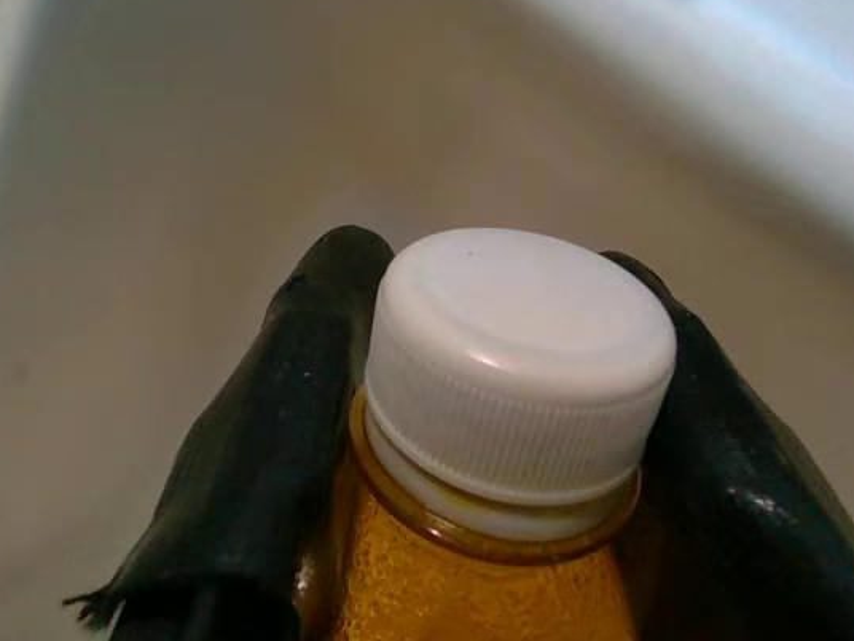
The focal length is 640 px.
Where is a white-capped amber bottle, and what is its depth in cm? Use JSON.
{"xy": [520, 367], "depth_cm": 5.5}
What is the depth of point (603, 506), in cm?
6.1
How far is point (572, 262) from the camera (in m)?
0.07
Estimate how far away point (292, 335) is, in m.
0.07
